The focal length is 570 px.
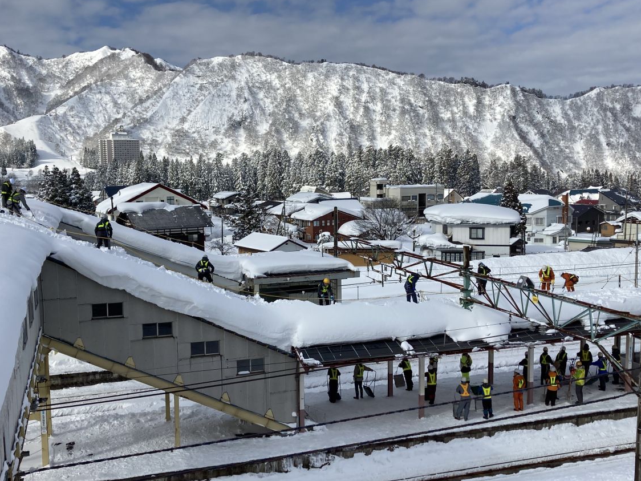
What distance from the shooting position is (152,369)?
15.3 m

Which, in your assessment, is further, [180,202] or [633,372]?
[180,202]

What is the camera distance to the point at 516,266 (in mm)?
39730

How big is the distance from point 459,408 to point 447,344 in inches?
78.9

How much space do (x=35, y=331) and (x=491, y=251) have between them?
43.4m

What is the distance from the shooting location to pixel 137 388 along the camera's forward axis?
20.9 m

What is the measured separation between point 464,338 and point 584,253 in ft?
96.2

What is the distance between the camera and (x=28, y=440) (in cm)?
1617

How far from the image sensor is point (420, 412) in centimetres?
1732

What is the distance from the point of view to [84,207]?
2416 inches

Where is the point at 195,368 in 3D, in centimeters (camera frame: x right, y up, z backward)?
(-344, -352, -1558)

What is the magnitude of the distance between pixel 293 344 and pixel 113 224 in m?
11.4

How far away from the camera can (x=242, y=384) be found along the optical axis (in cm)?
1589

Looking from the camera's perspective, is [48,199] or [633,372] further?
[48,199]

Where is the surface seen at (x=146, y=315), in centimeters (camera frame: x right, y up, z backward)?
(-463, -201, -1514)

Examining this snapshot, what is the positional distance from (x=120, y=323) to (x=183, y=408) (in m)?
5.12

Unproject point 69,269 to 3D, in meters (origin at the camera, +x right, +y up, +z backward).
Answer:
(-6.38, -0.73, -14.40)

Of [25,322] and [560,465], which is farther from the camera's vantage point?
[560,465]

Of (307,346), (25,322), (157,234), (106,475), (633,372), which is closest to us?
(25,322)

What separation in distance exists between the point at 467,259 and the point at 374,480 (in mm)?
7341

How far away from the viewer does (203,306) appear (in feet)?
50.0

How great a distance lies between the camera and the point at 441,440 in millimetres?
15686

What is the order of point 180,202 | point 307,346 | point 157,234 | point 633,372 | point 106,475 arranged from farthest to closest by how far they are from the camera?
point 180,202 → point 157,234 → point 633,372 → point 307,346 → point 106,475
